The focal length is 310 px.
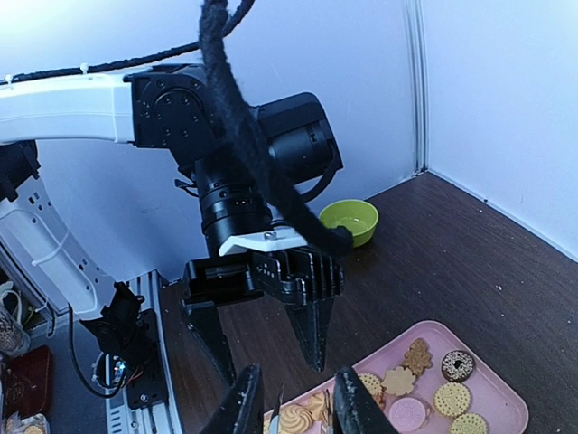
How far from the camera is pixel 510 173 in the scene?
528mm

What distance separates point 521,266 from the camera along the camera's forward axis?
43.5 cm

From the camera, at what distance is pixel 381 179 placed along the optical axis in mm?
764

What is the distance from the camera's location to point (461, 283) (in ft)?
1.468

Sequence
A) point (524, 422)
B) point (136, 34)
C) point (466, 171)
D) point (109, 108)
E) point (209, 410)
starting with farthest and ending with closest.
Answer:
point (466, 171)
point (136, 34)
point (209, 410)
point (524, 422)
point (109, 108)

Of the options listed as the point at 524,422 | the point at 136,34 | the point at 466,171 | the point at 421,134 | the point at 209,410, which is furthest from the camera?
the point at 421,134

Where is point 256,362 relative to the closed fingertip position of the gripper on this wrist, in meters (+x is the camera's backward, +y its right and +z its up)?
(-0.322, -0.057, -0.162)

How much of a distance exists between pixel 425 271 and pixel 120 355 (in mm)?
517

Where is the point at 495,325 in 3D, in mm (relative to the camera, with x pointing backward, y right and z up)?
(-367, 300, -165)

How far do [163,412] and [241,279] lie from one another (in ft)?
1.064

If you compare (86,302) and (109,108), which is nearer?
(109,108)

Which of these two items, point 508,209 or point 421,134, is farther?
point 421,134

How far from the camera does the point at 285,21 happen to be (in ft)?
1.607

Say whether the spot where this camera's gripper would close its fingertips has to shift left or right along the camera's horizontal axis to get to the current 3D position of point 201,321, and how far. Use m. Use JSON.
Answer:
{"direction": "left", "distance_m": 0.061}

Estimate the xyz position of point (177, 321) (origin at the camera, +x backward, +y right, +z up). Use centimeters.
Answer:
(-50.1, -20.8, -19.1)

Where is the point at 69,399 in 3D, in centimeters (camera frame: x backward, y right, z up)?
(-36.7, -39.0, -32.1)

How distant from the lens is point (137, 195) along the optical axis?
0.541 metres

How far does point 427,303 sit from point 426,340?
0.070 m

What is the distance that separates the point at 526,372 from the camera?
29.4 cm

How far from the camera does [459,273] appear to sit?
1.525ft

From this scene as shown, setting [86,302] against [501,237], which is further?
[501,237]

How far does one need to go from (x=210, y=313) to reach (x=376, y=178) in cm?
64.4

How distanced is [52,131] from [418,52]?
2.354 feet

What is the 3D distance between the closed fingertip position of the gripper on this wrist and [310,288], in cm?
5.1

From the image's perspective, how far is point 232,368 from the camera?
19.3 cm

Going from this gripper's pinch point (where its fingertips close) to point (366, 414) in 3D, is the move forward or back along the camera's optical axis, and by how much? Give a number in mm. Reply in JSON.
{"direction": "back", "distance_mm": 31}

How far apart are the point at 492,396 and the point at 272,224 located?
35.3 centimetres
